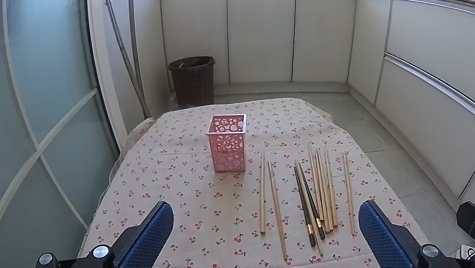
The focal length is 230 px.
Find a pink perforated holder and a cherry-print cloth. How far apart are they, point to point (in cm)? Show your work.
Pink perforated holder: pixel (227, 142), depth ≈ 44.7 cm
Cherry-print cloth: pixel (200, 232), depth ≈ 35.5 cm
Difference across the image ≈ 15.4 cm
Depth difference = 44.7 − 35.5 = 9.2 cm
Straight-line distance = √(difference across the image² + depth difference²) = √(15.4² + 9.2²) = 17.9 cm
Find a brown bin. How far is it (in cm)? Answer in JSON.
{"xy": [193, 80], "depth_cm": 110.6}
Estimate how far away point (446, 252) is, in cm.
51.6
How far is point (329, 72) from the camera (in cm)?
147.7
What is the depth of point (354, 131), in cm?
115.4
